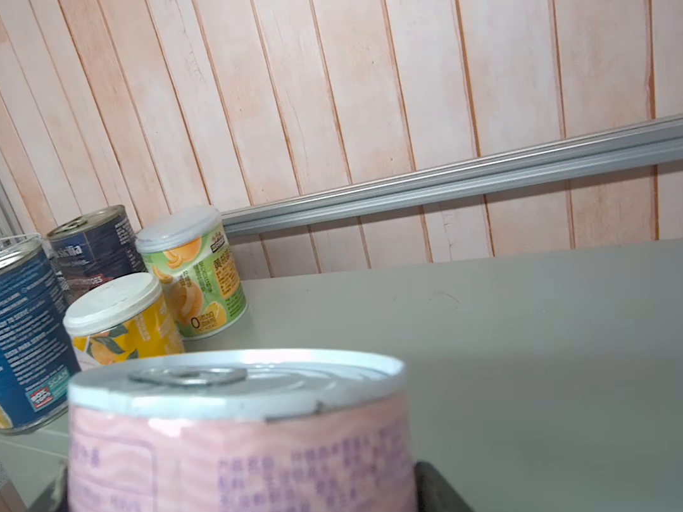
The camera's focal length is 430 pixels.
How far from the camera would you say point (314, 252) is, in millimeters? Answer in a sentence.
The distance from the camera to point (314, 252) is 588 mm.
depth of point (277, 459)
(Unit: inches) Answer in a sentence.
The distance from the camera to point (277, 459) is 2.4 in.
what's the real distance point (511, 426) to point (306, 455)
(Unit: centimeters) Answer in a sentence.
A string stretched from point (511, 426) to point (306, 455) would measure 17.1 cm.
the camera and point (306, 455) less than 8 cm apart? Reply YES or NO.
YES
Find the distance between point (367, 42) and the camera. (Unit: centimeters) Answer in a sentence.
The z-distance from the camera to point (367, 42) is 47.8 cm.
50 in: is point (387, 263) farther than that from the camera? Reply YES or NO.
NO
